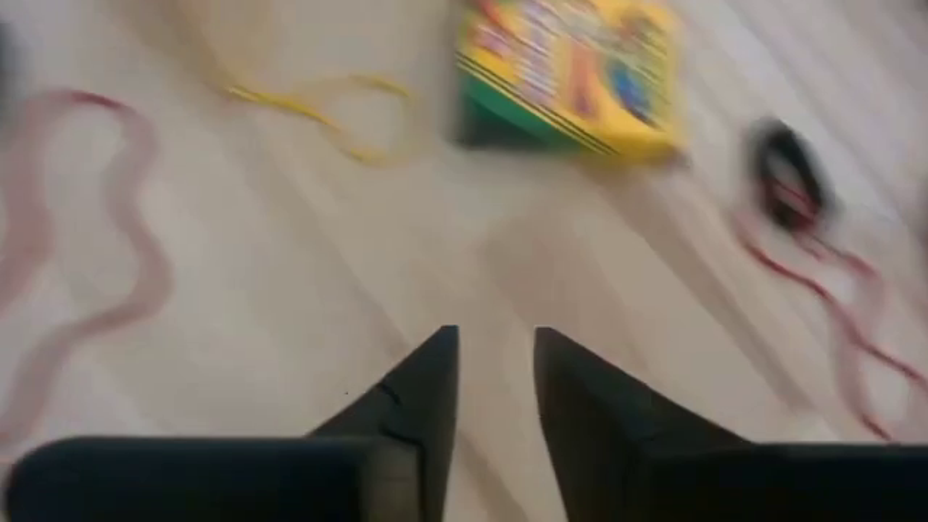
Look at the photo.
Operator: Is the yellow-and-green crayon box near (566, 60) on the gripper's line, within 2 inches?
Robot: No
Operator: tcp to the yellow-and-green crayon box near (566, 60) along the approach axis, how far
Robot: Around 4.8 inches
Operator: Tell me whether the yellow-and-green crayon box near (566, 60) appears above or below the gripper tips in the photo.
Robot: Above
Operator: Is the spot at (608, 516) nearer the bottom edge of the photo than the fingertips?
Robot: Yes
